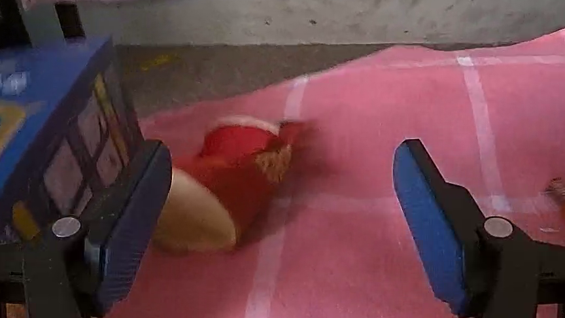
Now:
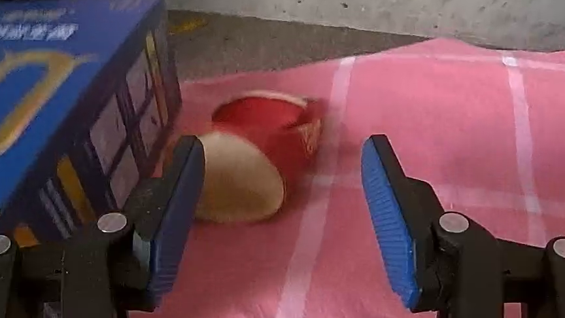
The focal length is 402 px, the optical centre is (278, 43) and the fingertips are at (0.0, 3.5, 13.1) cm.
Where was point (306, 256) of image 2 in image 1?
[266, 282]
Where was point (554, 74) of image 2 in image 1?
[512, 68]
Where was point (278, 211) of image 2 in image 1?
[238, 239]
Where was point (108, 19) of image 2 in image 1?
[59, 66]
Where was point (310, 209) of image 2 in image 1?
[273, 234]
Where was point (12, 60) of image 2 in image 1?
out of view
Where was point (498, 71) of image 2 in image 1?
[453, 73]
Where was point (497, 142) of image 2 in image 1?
[458, 144]
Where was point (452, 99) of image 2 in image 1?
[407, 106]
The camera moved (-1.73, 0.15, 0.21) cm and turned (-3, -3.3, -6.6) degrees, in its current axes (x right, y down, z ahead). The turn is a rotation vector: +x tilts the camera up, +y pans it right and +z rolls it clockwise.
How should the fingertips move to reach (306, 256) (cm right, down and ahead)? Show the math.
In image 1: (266, 282)
Lens distortion: too large to triangulate
Depth ≈ 13.9 cm
Right of the camera ≈ 1.1 cm
Down from the camera ≈ 8.2 cm
Offset = (right, down, depth) - fingertips = (1.1, 8.2, 13.9) - (0.0, 3.5, 13.1) = (1.1, 4.7, 0.8) cm
If I closed now, would that point be between the fingertips? no
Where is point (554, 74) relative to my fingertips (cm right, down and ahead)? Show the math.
In image 1: (512, 68)
Lens distortion: too large to triangulate
Depth ≈ 20.7 cm
Right of the camera ≈ 17.2 cm
Down from the camera ≈ 2.0 cm
Offset = (right, down, depth) - fingertips = (17.2, 2.0, 20.7) - (0.0, 3.5, 13.1) = (17.2, -1.5, 7.6) cm
If I closed now, would that point be between the fingertips? no
